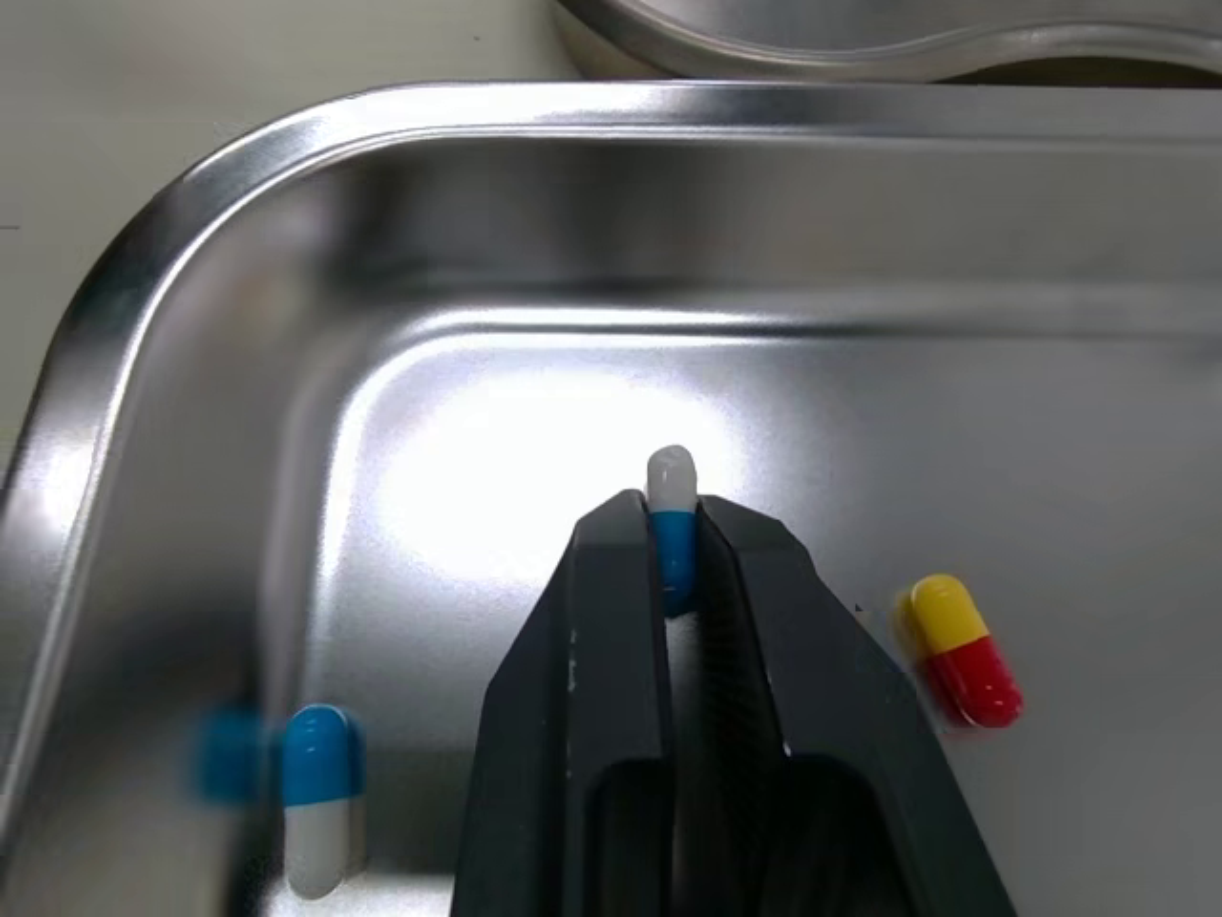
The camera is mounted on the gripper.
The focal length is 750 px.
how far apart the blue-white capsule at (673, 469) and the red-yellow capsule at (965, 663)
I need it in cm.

Approx. 4.8 centimeters.

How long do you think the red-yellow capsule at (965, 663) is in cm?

Approx. 2.1 centimeters.

